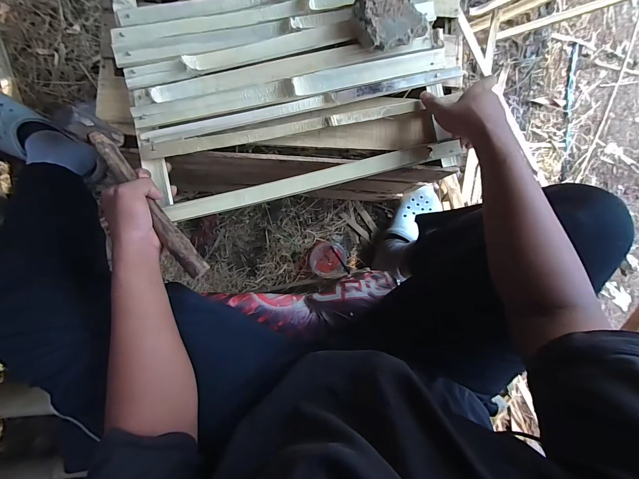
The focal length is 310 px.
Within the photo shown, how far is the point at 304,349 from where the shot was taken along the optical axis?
0.560 m

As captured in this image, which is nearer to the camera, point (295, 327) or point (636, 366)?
point (636, 366)

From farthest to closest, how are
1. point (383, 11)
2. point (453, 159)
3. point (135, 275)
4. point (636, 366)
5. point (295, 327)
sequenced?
point (295, 327) > point (453, 159) > point (383, 11) > point (135, 275) > point (636, 366)

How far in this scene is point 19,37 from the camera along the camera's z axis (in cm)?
70.9

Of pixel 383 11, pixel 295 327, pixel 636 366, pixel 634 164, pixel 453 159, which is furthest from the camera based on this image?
pixel 634 164

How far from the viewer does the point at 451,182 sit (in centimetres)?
86.1

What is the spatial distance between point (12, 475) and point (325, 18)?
1127 mm

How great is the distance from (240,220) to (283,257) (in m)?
0.153

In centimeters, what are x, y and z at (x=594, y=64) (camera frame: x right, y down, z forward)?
(85.8, -54.6, 96.4)

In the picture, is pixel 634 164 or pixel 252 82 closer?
pixel 252 82

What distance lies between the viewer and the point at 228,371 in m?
0.458

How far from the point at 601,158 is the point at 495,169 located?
91.1 cm

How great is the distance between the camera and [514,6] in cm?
76.2

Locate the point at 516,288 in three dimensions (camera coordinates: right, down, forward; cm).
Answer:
(24.1, 6.0, 37.9)

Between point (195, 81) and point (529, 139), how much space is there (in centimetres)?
95.2

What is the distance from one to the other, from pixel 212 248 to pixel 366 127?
501 millimetres

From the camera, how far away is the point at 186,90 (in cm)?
46.1

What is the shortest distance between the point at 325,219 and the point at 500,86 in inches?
23.14

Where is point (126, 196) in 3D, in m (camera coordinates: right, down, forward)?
(-0.237, -0.053, 0.380)

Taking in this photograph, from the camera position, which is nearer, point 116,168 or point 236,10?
point 116,168

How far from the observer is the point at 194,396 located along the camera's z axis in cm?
40.5

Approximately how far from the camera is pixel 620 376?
219 millimetres

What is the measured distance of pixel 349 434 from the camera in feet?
0.881
